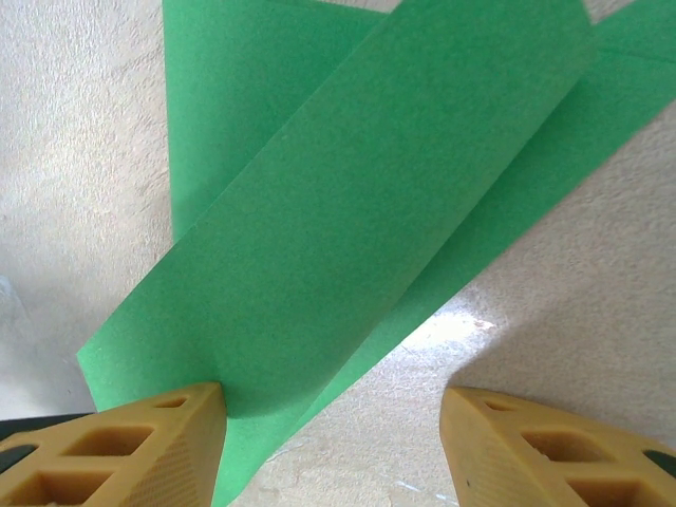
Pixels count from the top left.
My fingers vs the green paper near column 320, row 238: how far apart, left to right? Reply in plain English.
Around 0.3 cm to the left.

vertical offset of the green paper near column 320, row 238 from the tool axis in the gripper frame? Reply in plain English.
Should be 4.1 cm up.

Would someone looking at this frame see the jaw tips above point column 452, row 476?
Yes.

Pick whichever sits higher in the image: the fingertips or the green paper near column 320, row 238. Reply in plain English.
The green paper near column 320, row 238 is higher in the image.

